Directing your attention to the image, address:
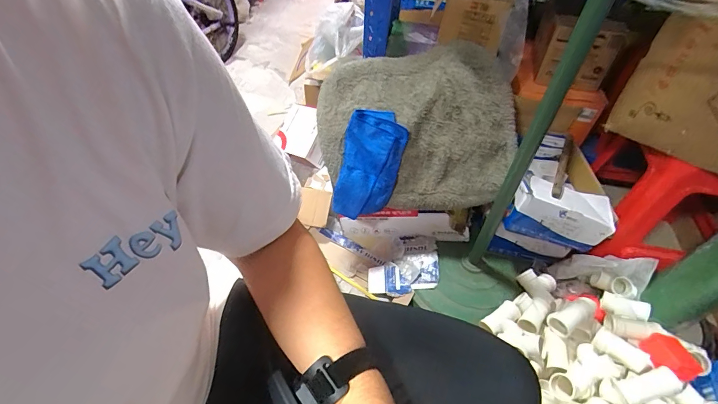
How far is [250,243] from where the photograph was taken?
35.2 cm

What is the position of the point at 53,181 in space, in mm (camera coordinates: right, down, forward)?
(-151, -10, 180)

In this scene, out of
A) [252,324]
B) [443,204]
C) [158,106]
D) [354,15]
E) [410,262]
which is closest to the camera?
[158,106]

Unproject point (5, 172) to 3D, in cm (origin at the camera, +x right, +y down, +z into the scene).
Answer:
(-15.8, -1.3, 16.3)

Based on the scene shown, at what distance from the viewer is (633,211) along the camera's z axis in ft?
3.272

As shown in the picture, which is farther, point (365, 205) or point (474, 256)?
point (474, 256)

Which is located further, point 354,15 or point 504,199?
point 354,15

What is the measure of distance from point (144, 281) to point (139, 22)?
0.546ft

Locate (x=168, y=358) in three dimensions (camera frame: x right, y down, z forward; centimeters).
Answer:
(-15.7, 12.9, 30.0)

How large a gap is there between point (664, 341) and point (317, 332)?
929 mm

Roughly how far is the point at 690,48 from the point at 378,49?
71.6cm

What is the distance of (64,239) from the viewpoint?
196mm

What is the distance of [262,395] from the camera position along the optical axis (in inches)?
14.54

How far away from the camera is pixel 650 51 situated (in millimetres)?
805

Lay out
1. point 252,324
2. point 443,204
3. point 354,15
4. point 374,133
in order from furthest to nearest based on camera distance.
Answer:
point 354,15 > point 443,204 > point 374,133 > point 252,324

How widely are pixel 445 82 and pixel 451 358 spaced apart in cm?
75.0

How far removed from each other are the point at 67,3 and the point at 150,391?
27.1 centimetres

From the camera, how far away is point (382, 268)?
3.756ft

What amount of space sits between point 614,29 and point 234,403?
1228mm

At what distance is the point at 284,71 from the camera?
2.014 metres

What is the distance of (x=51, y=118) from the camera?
0.563ft

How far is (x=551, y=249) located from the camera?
1.075m

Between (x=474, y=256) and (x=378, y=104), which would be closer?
(x=378, y=104)
